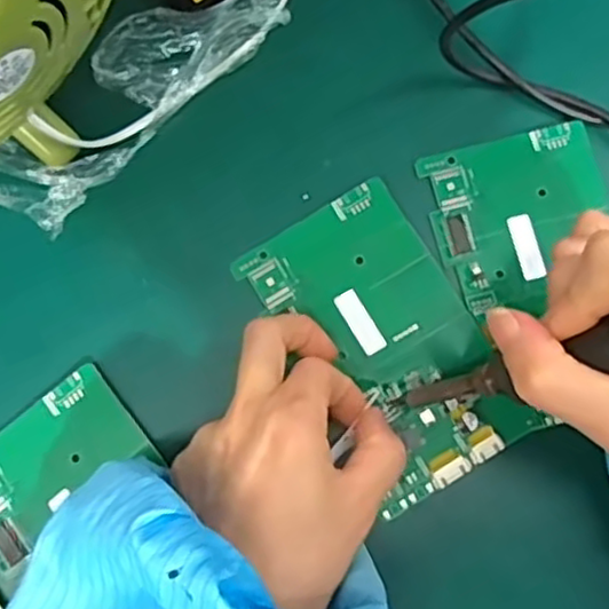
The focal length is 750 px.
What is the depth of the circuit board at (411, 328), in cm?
33.8
